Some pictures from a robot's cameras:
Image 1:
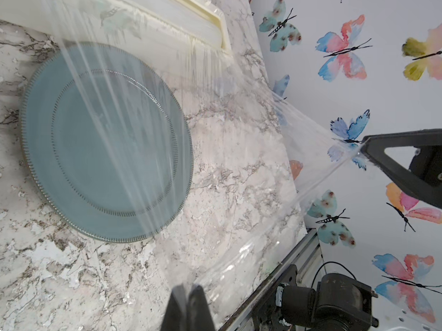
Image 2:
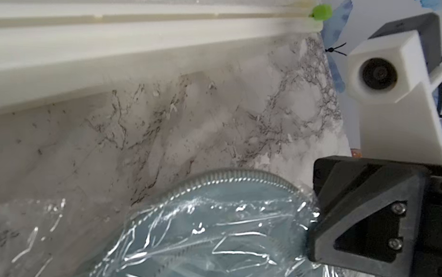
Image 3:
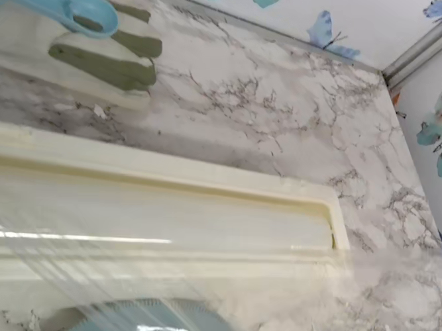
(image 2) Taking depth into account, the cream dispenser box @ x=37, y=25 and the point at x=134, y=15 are 1.8 in apart.
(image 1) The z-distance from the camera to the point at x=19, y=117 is 7.6 in.
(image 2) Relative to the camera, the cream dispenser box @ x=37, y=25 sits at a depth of 4.0 in.
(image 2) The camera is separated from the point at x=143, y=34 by 5.5 in.
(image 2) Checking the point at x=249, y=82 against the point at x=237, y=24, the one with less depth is the point at x=237, y=24.
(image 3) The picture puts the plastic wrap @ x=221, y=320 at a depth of 15.5 in.
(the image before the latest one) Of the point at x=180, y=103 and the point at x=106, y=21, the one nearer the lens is the point at x=106, y=21.
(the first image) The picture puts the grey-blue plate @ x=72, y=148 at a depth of 9.3 in.
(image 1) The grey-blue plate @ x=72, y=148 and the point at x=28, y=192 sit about 2.3 in from each other.
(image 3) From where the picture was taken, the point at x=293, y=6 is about 26.0 in away.
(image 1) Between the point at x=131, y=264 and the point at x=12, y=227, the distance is 5.0 in.
